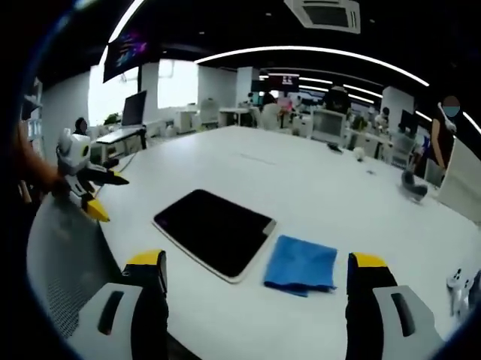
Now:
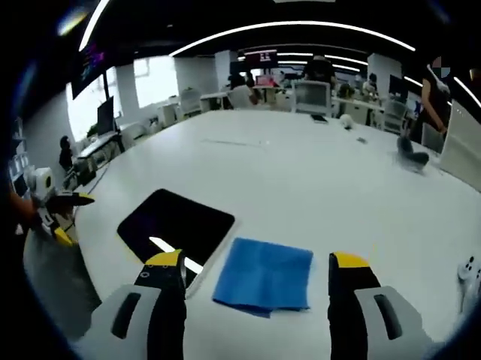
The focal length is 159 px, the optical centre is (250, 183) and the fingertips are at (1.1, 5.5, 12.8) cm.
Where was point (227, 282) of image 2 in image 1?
[275, 266]
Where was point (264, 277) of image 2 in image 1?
[303, 265]
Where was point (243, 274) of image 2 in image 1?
[287, 262]
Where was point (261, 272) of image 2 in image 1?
[300, 261]
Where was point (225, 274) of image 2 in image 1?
[274, 260]
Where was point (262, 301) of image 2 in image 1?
[302, 281]
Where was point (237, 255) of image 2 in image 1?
[282, 248]
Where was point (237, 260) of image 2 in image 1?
[282, 251]
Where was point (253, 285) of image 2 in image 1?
[295, 269]
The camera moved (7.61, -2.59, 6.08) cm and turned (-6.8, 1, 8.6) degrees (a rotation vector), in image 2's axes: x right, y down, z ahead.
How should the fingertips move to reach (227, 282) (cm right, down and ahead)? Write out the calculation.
Same point in image 1: (275, 266)
Lens distortion: too large to triangulate
Depth by eye ≈ 16.2 cm
Right of the camera ≈ -2.8 cm
Down from the camera ≈ 11.8 cm
From the fingertips = (right, down, depth) - fingertips = (-2.8, 11.8, 16.2) - (1.1, 5.5, 12.8) = (-3.9, 6.3, 3.4) cm
Would closing now pinch that exact spot? no
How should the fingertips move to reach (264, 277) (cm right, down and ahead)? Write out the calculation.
Same point in image 1: (303, 265)
Lens distortion: too large to triangulate
Depth by eye ≈ 16.2 cm
Right of the camera ≈ 1.7 cm
Down from the camera ≈ 11.0 cm
From the fingertips = (right, down, depth) - fingertips = (1.7, 11.0, 16.2) - (1.1, 5.5, 12.8) = (0.6, 5.5, 3.4) cm
Would closing now pinch that exact spot? no
